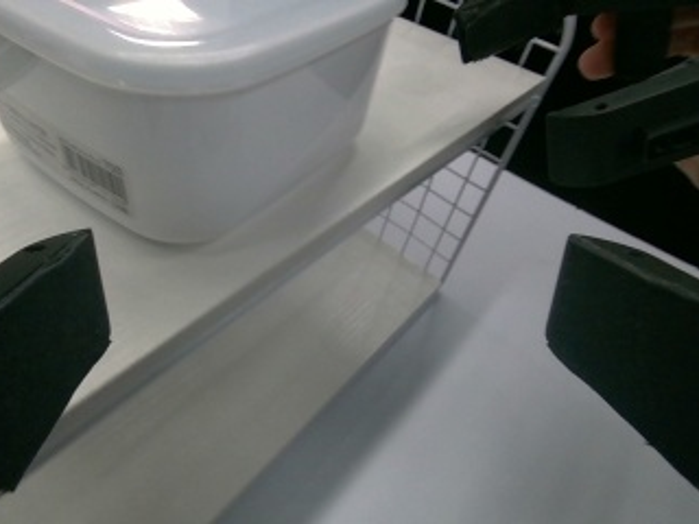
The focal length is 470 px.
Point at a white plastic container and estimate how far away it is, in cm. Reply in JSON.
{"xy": [178, 103], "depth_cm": 11.1}
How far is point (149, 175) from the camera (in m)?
0.125
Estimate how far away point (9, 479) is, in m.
0.061
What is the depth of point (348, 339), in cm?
35.6
